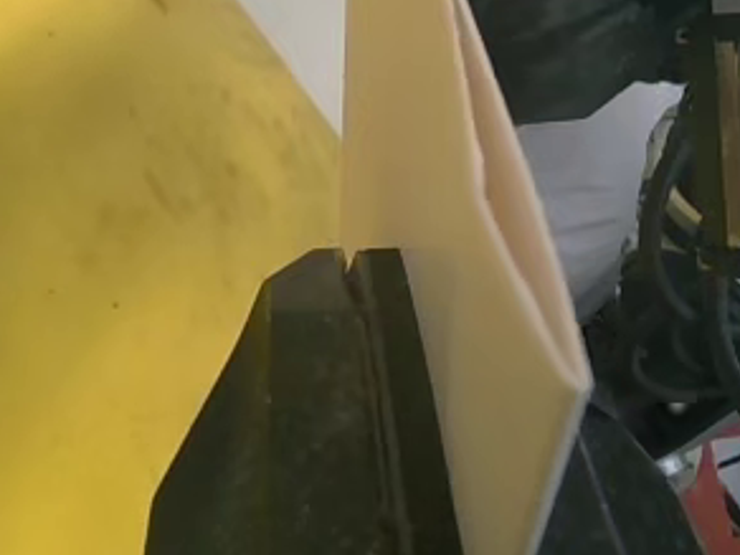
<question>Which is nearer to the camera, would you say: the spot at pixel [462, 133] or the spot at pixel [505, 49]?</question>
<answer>the spot at pixel [462, 133]</answer>
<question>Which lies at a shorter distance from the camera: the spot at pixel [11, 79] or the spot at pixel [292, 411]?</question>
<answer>the spot at pixel [292, 411]</answer>
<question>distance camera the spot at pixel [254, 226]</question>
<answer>roughly 35.4 cm</answer>
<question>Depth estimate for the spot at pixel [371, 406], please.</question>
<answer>roughly 6.7 cm</answer>
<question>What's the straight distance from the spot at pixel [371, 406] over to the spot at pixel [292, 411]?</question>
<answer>roughly 0.5 cm</answer>
